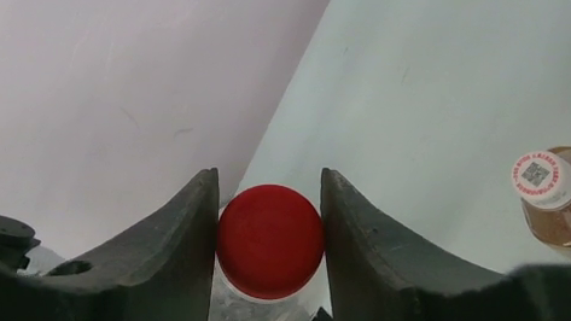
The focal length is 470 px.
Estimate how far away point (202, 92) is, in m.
0.81
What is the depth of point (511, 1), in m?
0.53
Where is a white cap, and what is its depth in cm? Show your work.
Position in the image: (546, 180)
Opposite edges: (529, 203), (559, 157)
Size in the image = √((559 − 529)² + (203 − 157)²) = 55 px
Physical size ≈ 3.0 cm
Depth = focal length × physical size ÷ size in the image = 470 × 3.0 ÷ 55 = 25.6 cm
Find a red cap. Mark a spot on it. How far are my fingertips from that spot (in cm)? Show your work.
Where the fingertips would meet: at (269, 179), depth ≈ 14.9 cm
Red cap: at (269, 231), depth ≈ 12.6 cm
Forward = object depth − fingertip depth = 12.6 − 14.9 = -2.3 cm
Right of the fingertips ≈ 0.0 cm
Down from the fingertips ≈ 1.1 cm
Total distance = √(forward² + right² + down²) = √((-2.3)² + 0.0² + 1.1²) = 2.5 cm
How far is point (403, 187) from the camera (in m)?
0.56
